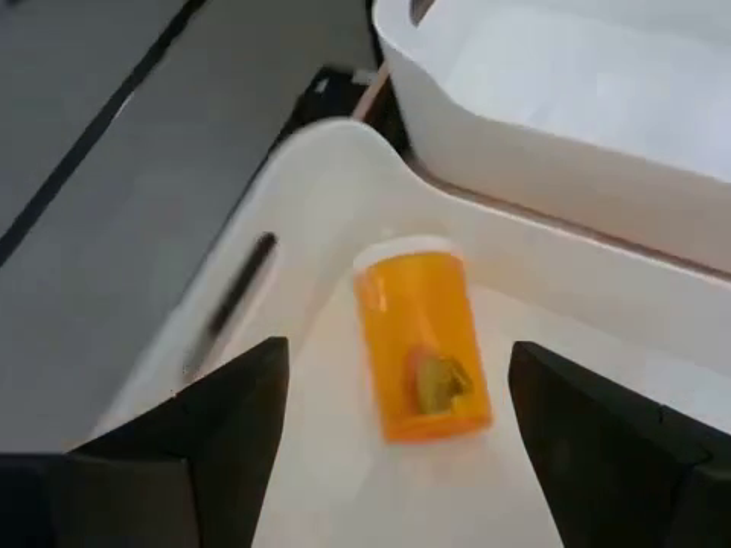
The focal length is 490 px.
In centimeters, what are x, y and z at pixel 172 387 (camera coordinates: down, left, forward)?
(3.1, 5.3, 13.4)

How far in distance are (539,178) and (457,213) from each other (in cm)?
5.0

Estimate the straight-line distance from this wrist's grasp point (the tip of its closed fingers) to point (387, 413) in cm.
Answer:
6.7

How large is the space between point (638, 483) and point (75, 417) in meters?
1.310

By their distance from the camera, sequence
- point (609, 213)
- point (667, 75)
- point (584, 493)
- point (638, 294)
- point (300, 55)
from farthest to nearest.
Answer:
point (300, 55) > point (667, 75) > point (609, 213) > point (638, 294) > point (584, 493)

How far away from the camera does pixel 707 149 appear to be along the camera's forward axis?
0.221 metres

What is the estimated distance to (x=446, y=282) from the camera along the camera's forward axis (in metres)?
0.177

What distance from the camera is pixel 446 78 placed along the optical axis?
0.846ft

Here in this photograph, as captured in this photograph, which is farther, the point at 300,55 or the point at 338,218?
the point at 300,55

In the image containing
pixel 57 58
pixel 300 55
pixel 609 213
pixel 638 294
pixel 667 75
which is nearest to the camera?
pixel 638 294

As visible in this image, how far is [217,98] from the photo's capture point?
150.6 centimetres

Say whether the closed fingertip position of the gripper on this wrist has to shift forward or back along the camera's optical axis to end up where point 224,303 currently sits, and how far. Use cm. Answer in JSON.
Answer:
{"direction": "forward", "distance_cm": 3.8}

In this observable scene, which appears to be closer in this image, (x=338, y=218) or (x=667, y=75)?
(x=338, y=218)

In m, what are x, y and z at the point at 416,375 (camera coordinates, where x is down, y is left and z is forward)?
(0.034, -0.017, 0.165)

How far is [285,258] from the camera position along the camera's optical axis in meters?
0.168

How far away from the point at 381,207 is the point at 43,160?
1697mm

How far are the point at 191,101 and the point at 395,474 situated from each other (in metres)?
1.566

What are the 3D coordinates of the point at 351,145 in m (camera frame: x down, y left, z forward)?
(-0.041, 0.005, 0.157)

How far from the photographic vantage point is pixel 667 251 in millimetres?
207

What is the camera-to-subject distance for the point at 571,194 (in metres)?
0.202

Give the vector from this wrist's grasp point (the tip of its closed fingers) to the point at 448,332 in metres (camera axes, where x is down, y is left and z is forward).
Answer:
(0.000, -0.020, 0.061)

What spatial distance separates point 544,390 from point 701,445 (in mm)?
29

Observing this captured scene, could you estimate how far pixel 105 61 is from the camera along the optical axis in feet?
5.459

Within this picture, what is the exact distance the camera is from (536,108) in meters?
0.244

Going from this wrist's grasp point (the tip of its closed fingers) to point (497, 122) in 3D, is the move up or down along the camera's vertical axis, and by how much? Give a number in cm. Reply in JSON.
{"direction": "up", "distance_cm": 7.6}

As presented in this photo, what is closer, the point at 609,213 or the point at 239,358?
the point at 239,358

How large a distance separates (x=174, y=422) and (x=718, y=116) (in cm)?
26.5
